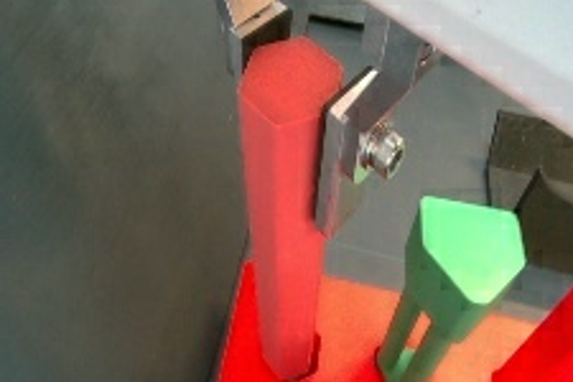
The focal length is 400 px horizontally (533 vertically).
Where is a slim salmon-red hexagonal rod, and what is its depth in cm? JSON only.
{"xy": [286, 87], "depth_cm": 11.9}
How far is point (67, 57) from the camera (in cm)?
24.5
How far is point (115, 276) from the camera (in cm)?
24.4
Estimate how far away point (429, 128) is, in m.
0.41
